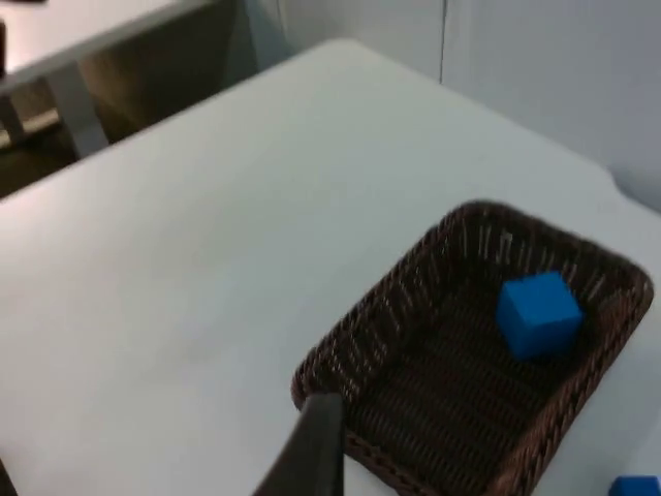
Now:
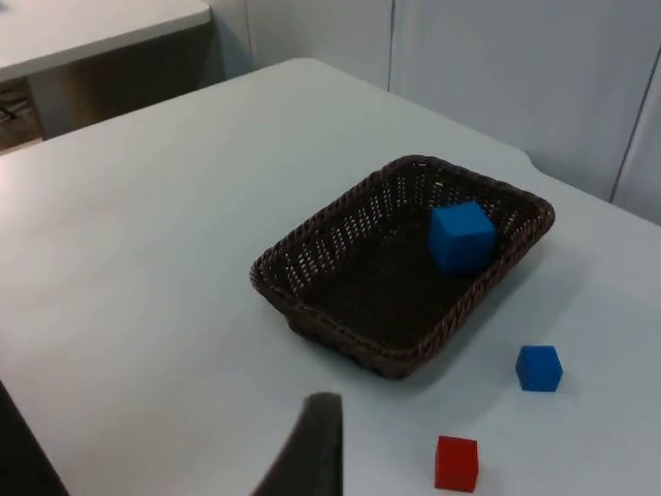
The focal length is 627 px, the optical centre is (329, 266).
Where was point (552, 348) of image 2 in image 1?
[654, 480]
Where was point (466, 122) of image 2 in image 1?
[534, 128]
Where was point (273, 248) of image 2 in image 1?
[317, 348]
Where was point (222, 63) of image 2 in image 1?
[251, 36]
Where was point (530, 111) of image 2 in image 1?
[614, 124]
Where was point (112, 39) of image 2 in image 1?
[127, 27]
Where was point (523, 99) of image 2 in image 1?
[606, 110]
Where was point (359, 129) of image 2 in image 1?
[409, 142]
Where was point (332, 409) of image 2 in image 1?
on the gripper
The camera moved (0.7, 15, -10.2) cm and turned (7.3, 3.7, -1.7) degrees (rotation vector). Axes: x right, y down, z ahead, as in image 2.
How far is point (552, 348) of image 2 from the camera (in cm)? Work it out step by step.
Same point in image 1: (654, 480)
Lens distortion: small
With the camera's turn undone = (654, 480) rotated by (-7.3, -3.7, 1.7) degrees = (612, 575)
Parallax in y = 575 − 348 = 227 px
Pixels from centre = 575 − 266 = 309 px
Depth = (focal length × move down − pixels from centre × move ahead) ÷ parallax = (627 × 15 − 309 × (-10.2)) ÷ 227 = (9405 − (-3151.8)) ÷ 227 = 12556.8 ÷ 227 = 55.3 cm
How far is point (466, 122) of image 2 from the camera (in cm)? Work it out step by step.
Same point in image 1: (534, 128)
Lens distortion: small
With the camera's turn undone = (534, 128) rotated by (-7.3, -3.7, 1.7) degrees = (489, 217)
Parallax in y = 217 − 122 = 95 px
Pixels from centre = 217 − 266 = -49 px
Depth = (focal length × move down − pixels from centre × move ahead) ÷ parallax = (627 × 15 − (-49) × (-10.2)) ÷ 95 = (9405 − 499.8) ÷ 95 = 8905.2 ÷ 95 = 93.7 cm
